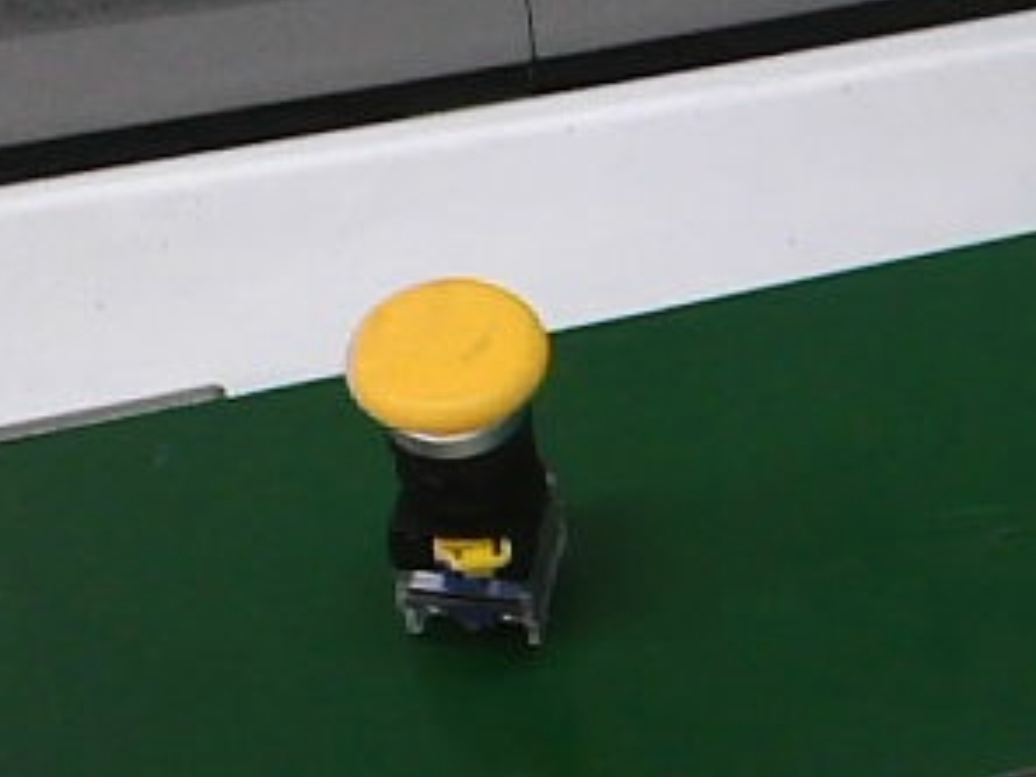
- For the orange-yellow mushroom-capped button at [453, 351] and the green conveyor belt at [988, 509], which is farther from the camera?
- the green conveyor belt
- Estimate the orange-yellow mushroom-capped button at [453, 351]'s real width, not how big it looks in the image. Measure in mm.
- 35 mm
